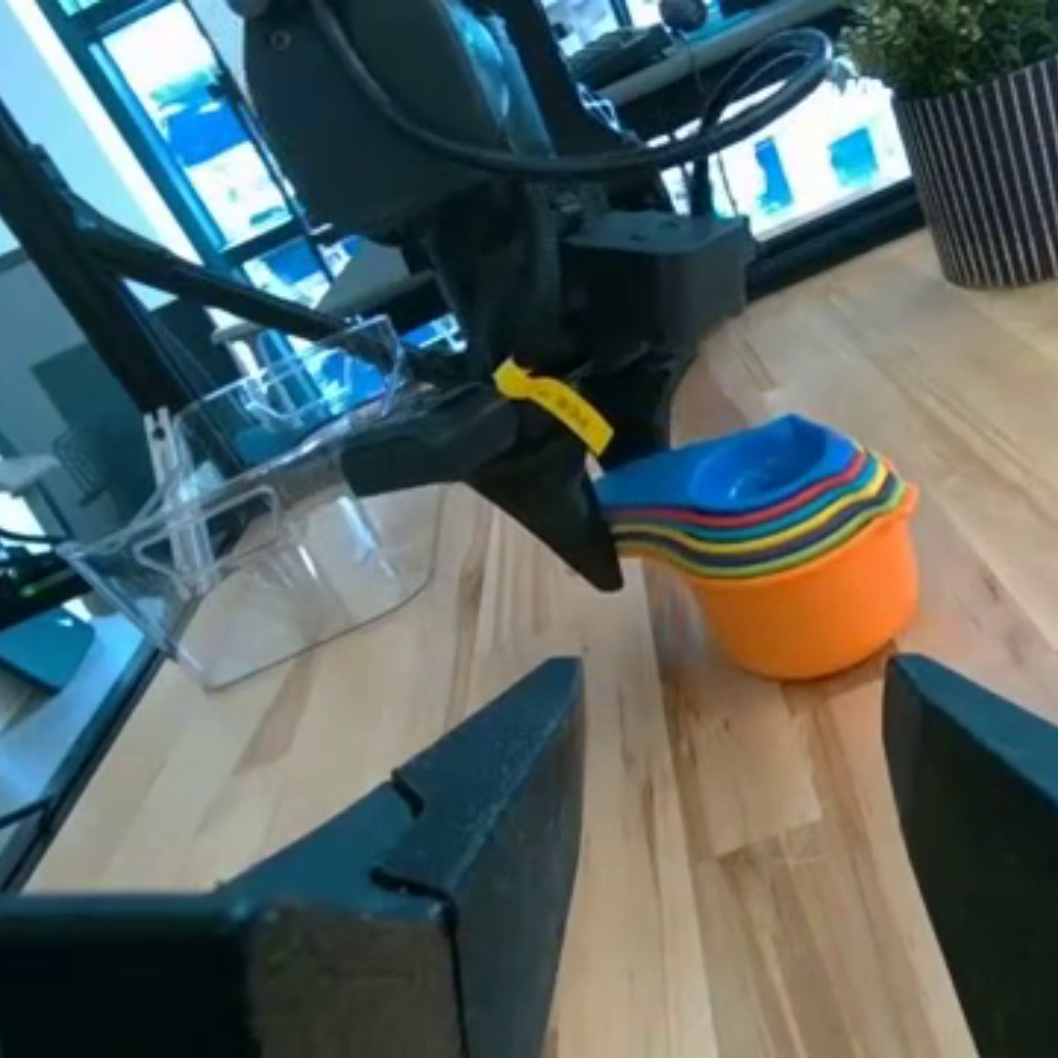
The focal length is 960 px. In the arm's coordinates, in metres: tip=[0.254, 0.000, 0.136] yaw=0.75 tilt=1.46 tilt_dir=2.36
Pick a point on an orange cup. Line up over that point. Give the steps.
Orange cup: at (803, 618)
Where the gripper would land: below the picture
Offset right in the picture ≈ -0.005 m
Offset up in the picture ≈ 0.188 m
Picture right, in the arm's axes = (cos(yaw), sin(yaw)) = (cos(0.75), sin(0.75)) = (0.732, 0.682)
Picture up, in the arm's axes = (-sin(yaw), cos(yaw)) = (-0.682, 0.732)
Move = offset right × picture right + offset up × picture up = -0.005 × (0.732, 0.682) + 0.188 × (-0.682, 0.732) = (-0.132, 0.134) m
New position = tip + move = (0.254, 0.000) + (-0.132, 0.134) = (0.122, 0.134) m
Length of the move = √((-0.132)² + 0.134²) = 0.188 m
Lined up already (within 0.02 m)? 0.188 ≥ 0.02, so no
